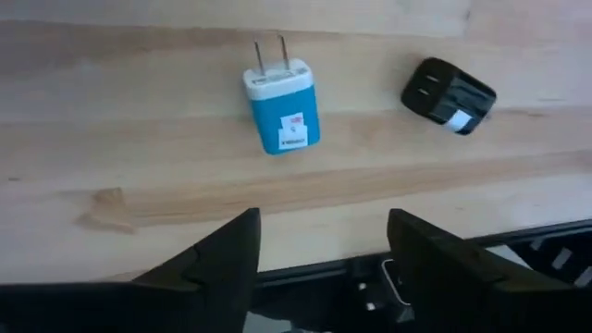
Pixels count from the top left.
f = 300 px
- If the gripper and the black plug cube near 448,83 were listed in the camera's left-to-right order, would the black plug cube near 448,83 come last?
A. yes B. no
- A
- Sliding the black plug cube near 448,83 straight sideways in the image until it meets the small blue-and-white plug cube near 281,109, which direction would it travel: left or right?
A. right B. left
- B
